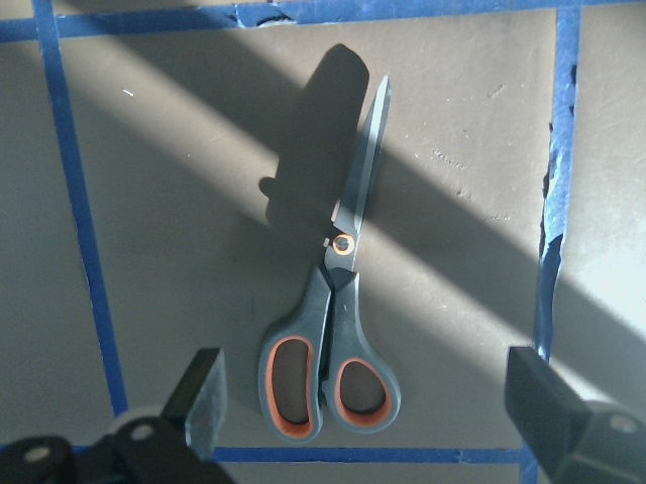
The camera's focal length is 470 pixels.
Estimate how far from the lens the small scissors is. Report lengths in centimetres. 24.2
What side-to-side motion aligns the claw with the small scissors in centimetres? Count right as positive. -0.9
